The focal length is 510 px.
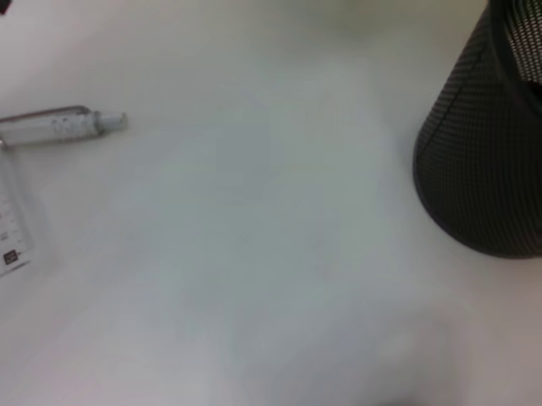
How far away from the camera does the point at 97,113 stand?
23.5cm

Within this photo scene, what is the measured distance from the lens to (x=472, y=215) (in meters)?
0.191

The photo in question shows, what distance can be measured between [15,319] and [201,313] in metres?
0.078

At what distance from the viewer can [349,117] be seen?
0.773ft

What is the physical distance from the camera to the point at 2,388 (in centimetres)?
20.8

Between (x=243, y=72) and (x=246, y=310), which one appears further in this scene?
(x=243, y=72)

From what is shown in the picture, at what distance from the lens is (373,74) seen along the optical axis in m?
0.241

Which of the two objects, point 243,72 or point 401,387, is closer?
point 401,387

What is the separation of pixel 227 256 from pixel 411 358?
0.279 feet

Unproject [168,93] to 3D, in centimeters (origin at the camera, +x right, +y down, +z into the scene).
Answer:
(-5.1, -5.2, 24.3)

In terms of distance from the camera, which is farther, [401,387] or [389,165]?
[389,165]

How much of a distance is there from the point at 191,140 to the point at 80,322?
9.2 centimetres

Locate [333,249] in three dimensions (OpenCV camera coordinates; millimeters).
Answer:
(24, 19, 218)

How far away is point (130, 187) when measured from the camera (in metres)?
0.231

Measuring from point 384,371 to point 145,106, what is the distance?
0.518 feet

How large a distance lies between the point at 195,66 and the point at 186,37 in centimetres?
1.7

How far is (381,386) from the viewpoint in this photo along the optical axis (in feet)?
0.662

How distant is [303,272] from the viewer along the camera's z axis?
216mm

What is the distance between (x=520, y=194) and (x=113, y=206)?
163mm

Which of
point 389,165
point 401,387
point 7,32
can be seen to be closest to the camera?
point 401,387

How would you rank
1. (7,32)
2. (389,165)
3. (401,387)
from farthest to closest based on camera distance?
(7,32), (389,165), (401,387)

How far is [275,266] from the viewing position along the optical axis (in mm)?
217

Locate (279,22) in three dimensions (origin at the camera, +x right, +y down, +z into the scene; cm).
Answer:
(0.1, -8.9, 25.2)
